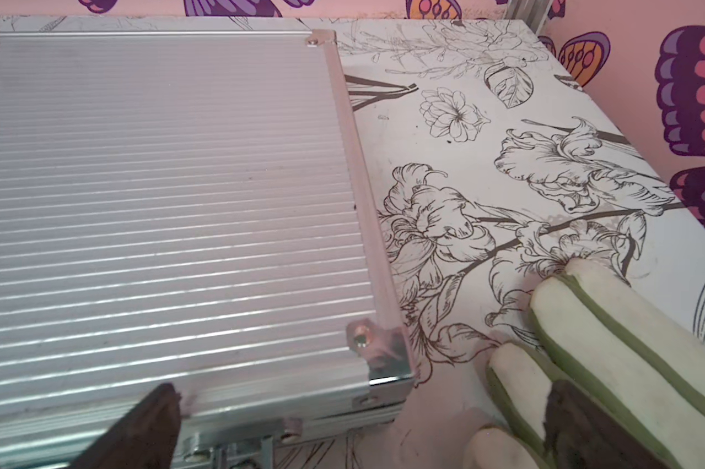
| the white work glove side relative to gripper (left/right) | Right |
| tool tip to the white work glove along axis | 52 mm |
